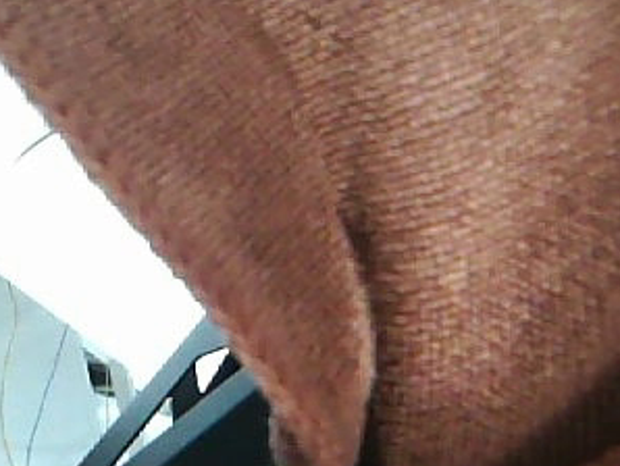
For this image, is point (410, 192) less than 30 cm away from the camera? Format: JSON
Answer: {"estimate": true}
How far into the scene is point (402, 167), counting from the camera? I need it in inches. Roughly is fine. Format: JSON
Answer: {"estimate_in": 5}
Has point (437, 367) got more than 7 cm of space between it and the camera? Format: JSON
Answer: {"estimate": true}
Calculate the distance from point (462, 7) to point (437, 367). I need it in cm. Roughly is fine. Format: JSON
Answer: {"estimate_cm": 5}
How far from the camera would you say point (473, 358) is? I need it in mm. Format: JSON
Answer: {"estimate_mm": 135}
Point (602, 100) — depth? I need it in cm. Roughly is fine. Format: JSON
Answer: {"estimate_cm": 14}
